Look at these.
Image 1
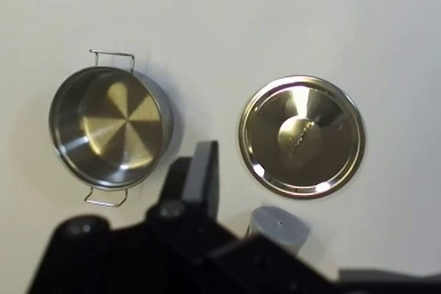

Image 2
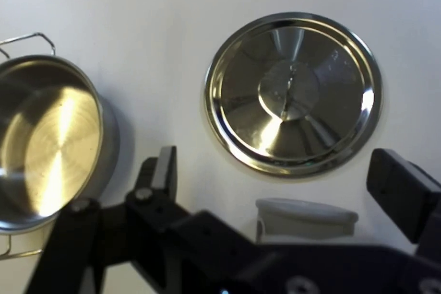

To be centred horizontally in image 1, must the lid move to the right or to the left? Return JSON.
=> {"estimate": "left"}
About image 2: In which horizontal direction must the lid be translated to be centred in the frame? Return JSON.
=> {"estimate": "left"}
